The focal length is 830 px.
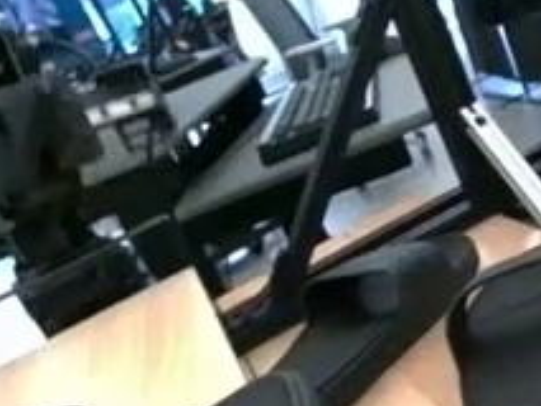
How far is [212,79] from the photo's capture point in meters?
1.534

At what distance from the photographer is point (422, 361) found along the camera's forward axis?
0.567m

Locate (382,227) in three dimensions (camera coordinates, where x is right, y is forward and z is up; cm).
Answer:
(11.3, 83.4, -2.4)

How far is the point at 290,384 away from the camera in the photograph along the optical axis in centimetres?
20.9

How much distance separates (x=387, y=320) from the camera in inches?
23.70

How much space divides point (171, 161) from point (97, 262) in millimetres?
477

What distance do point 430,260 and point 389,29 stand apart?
23.5 centimetres

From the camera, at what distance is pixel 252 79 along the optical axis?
4.965ft

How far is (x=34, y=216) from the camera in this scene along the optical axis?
24.45 inches

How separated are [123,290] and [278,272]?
0.427 ft

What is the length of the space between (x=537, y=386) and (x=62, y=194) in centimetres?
32.2

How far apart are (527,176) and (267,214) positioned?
41.3 centimetres

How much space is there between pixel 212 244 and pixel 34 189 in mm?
530

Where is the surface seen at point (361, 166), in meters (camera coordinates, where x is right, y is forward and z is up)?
(0.112, 1.009, 0.044)

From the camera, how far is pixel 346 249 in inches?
31.97

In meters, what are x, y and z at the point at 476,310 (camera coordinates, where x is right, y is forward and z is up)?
(0.138, 0.543, -0.072)

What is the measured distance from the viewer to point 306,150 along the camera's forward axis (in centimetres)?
106.2

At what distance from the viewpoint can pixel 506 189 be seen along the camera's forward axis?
75.0cm
